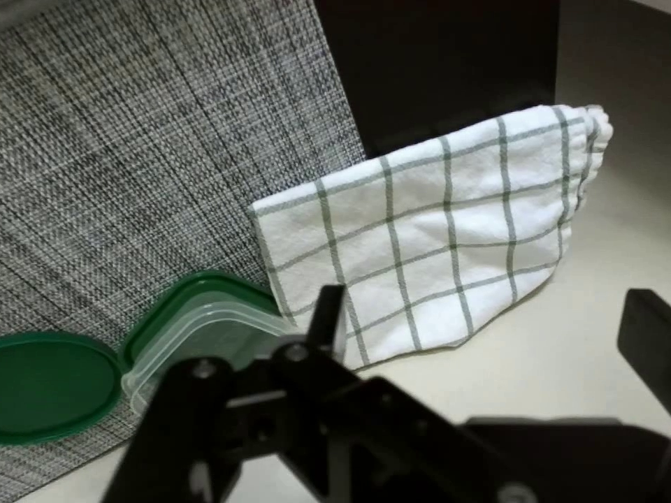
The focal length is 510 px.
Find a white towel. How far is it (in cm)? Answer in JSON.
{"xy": [433, 228], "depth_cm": 33.2}
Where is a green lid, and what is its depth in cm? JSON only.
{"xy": [29, 388], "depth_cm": 28.7}
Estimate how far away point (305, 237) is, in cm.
29.5
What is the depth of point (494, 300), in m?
0.368
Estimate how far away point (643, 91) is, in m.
0.485
